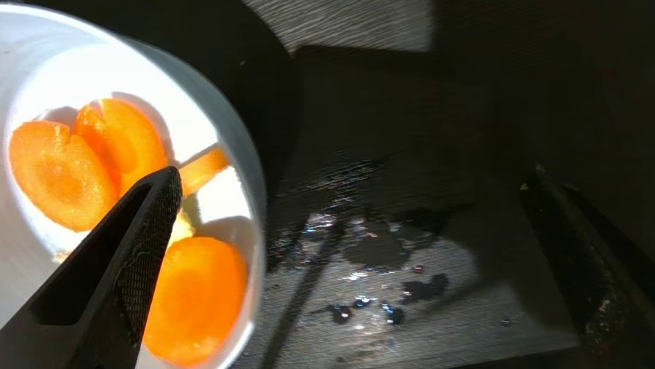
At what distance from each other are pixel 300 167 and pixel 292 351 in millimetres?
83

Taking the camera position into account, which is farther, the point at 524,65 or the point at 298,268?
the point at 298,268

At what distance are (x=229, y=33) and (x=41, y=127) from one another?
71 mm

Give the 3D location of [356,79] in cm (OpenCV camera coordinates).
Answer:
(1.0, -3.5, 15.8)

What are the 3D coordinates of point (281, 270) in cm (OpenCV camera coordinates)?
(-1.8, 3.4, 18.6)

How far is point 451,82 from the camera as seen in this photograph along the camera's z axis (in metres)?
0.154

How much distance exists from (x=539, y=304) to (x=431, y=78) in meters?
0.093

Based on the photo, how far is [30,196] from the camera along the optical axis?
0.545 feet

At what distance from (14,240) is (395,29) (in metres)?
0.156

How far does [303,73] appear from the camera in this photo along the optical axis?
0.160 m

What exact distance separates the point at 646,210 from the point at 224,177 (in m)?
0.144

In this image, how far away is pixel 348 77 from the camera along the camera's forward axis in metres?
0.158

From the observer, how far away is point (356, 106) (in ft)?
0.529

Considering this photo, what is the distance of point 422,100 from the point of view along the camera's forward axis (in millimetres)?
158

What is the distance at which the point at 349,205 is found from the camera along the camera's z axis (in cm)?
17.4

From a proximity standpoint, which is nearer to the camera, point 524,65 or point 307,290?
point 524,65

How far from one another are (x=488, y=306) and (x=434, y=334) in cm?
2.4

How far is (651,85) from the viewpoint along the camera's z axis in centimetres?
14.6

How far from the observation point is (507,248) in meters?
0.170

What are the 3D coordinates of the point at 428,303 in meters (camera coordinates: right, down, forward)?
(0.039, 0.046, 0.182)
